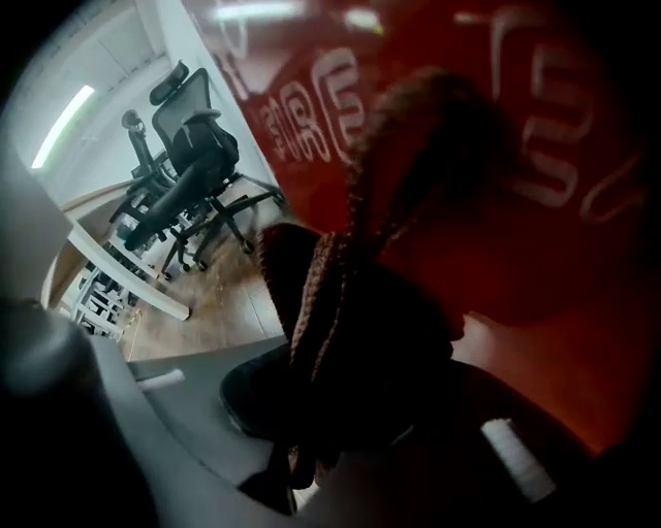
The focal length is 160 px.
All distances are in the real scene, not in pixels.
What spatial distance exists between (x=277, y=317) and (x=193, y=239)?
1.208 metres

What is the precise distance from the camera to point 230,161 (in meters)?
0.537

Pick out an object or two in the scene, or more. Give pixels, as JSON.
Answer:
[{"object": "red box", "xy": [590, 237]}, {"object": "cloth", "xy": [414, 196]}]

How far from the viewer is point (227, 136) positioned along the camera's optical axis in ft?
1.669

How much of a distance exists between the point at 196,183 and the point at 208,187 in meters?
0.086

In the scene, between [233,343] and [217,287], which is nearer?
[233,343]

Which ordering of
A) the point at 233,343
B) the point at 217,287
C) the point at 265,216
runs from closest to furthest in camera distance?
the point at 233,343
the point at 217,287
the point at 265,216

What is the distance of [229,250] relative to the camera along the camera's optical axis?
27.91 inches

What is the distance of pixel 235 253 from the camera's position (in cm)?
67.0

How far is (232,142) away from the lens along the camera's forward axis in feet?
1.792

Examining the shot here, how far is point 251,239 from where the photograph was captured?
0.687m

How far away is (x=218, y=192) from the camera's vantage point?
0.658 metres

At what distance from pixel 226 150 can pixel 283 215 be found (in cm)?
39.1

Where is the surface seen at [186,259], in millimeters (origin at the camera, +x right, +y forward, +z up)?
(-1025, 881, 15)

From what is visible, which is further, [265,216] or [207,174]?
[265,216]

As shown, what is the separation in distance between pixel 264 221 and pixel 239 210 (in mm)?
175

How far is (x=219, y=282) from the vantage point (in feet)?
1.936

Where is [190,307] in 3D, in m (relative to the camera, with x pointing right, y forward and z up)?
(-0.644, 0.562, -0.215)
